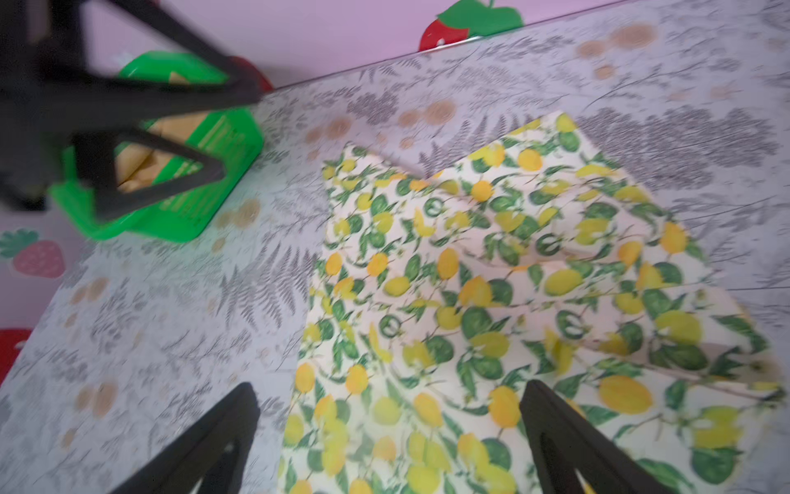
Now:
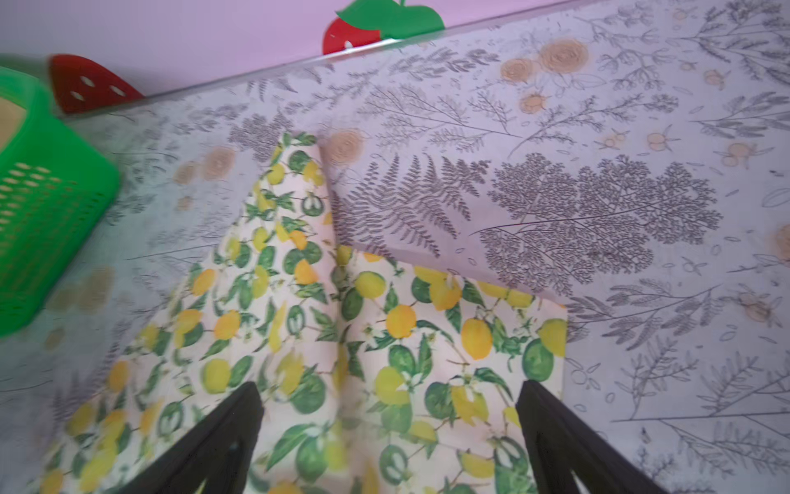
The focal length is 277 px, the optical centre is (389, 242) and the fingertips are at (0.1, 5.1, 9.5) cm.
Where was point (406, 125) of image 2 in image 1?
[493, 94]
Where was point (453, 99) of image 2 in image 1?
[534, 72]
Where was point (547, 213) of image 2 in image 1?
[617, 149]
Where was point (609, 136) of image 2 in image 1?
[675, 92]
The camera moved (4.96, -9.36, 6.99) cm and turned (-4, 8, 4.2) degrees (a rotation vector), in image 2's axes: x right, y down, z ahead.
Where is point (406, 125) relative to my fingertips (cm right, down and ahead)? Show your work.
Match in image 1: (493, 94)
Lens distortion: small, but non-square pixels can throw off triangulation
Estimated depth ~ 26.8 cm
Right of the camera ~ 1.6 cm
Down from the camera ~ -10.5 cm
Offset = (right, down, depth) - fingertips = (1.6, -10.5, 26.8) - (0.1, 5.1, 9.5) = (1.5, -15.6, 17.3) cm
Between the fingers? no
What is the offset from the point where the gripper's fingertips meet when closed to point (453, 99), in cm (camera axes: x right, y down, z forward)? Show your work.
Match in image 1: (534, 72)
Lens distortion: small, but non-square pixels can throw off triangulation
Estimated depth ~ 26.7 cm
Right of the camera ~ 6.1 cm
Down from the camera ~ -12.9 cm
Offset = (right, down, depth) - fingertips = (6.1, -12.9, 26.7) - (0.1, 5.1, 9.5) = (6.0, -18.0, 17.2) cm
Between the fingers? no
